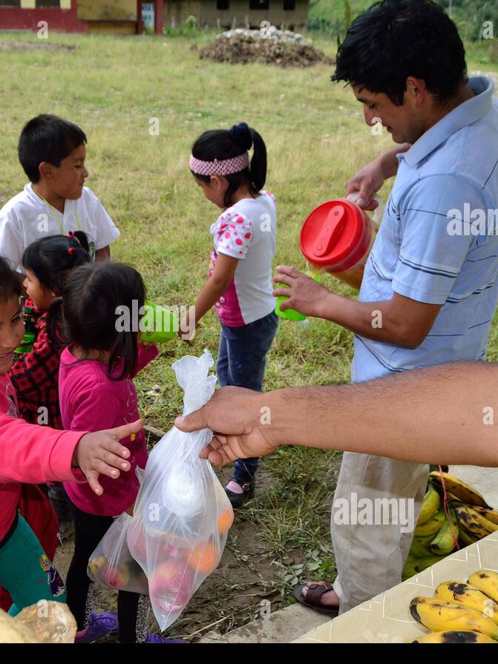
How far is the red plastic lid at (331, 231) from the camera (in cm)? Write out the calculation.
Endpoints: (335, 199), (335, 272)
Real size: about 27.9 cm
Apparent size = 272 - 199 = 73 px
Focal length: about 680 px
Depth = focal length * real size / apparent size = 680 * 27.9 / 73 = 259.9 cm
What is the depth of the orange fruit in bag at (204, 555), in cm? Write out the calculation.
Endpoints: (191, 567), (217, 547)
Real size: about 10.5 cm
Apparent size = sqrt((217 - 191)^2 + (567 - 547)^2) = 33 px
Depth = focal length * real size / apparent size = 680 * 10.5 / 33 = 216.4 cm
